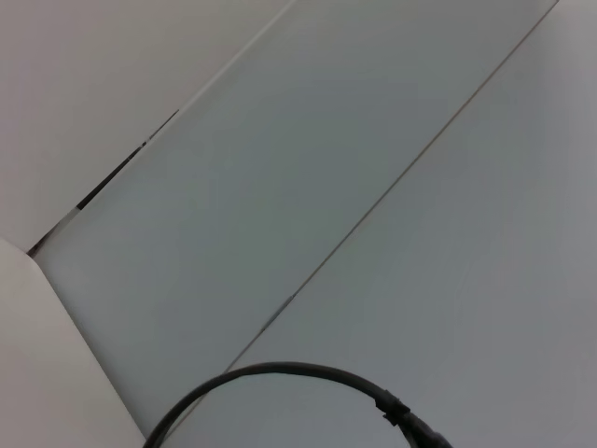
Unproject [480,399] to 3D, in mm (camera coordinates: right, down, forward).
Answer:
(145, 143, 469)

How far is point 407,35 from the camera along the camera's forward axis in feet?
2.39

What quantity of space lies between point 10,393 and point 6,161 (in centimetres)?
43.1

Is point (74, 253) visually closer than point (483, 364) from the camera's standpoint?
No

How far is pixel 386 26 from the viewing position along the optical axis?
755 mm

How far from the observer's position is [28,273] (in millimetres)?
776

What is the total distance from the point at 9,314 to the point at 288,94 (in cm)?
43.6

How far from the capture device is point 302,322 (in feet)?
1.91

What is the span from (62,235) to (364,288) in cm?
52.7

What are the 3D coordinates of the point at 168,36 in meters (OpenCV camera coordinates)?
(-0.197, -0.273, 0.824)

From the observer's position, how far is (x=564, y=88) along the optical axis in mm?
587

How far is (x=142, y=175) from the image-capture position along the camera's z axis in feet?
2.80

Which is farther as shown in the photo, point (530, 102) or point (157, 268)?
point (157, 268)

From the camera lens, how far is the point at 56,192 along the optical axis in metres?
0.84

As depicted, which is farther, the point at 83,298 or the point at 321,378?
the point at 83,298

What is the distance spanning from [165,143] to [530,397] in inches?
24.79

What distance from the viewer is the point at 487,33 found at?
669 mm

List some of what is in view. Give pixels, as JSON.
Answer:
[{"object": "black cable", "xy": [281, 368]}]
